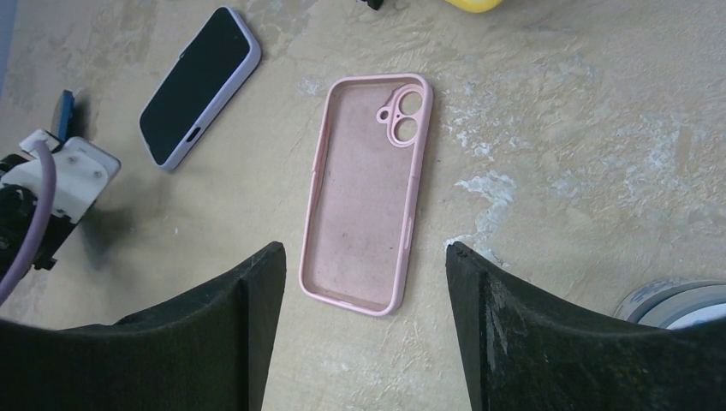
Is the phone at 217,62 left or right of the gripper, and by how much, in m?
0.129 m to the left
Distance of the pink case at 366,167 from the gripper fingertips, in m?
0.109 m
remaining TCP advance to the phone at 217,62, in m?
0.216 m
